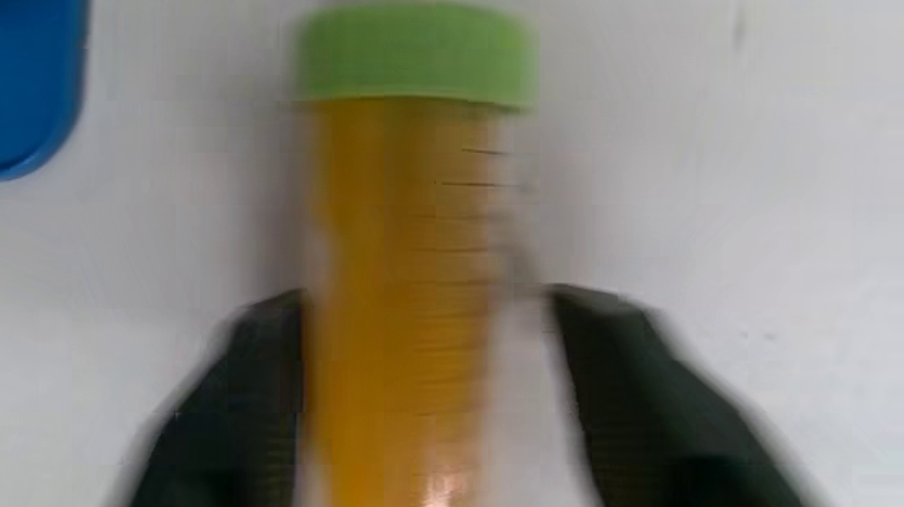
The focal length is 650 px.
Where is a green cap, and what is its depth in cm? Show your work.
Pixel: (413, 47)
Edges: (415, 96), (418, 2)
Size in pixels = sqrt((418 - 415)^2 + (96 - 2)^2) = 94 px
Real size: about 1.2 cm
Depth = focal length * real size / size in pixels = 650 * 1.2 / 94 = 8.3 cm
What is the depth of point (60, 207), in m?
0.114
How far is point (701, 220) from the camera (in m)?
0.116
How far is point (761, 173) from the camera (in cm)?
11.6
